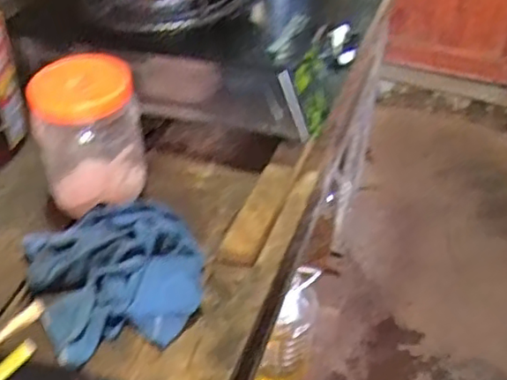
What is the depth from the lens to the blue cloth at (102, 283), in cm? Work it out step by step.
Opposite edges: (30, 295), (204, 257)
Physical size across the line of sight ≈ 16.5 cm
Apparent size = √((204 − 30)² + (295 − 257)²) = 178 px
Focal length ≈ 630 px
Distance = focal length × physical size ÷ apparent size = 630 × 16.5 ÷ 178 = 58.4 cm
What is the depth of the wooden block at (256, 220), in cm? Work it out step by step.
Opposite edges: (281, 165), (232, 264)
Physical size across the line of sight ≈ 11.5 cm
Apparent size = √((281 − 232)² + (264 − 165)²) = 110 px
Distance = focal length × physical size ÷ apparent size = 630 × 11.5 ÷ 110 = 65.9 cm
